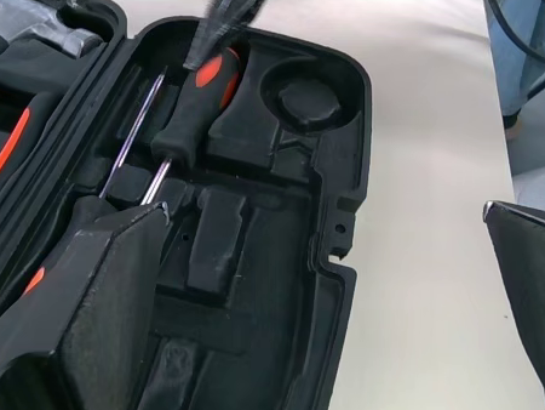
Q1. How far into the scene is pixel (222, 193), counting from the camera?
A) 224 mm B) 464 mm
A1. A

Q2. How far away from the viewer does pixel (147, 194) sit?
A) 84 mm B) 135 mm C) 219 mm
A2. C

Q3. Pick the farther one: pixel (92, 396) or pixel (368, 405).
A) pixel (92, 396) B) pixel (368, 405)
A3. B

Q4. So how far is pixel (147, 194) from pixel (368, 405)?
A) 194 mm B) 133 mm C) 284 mm D) 416 mm
A4. B

Q5. Distance between pixel (74, 393) and pixel (92, 396) please
A5. 5 mm

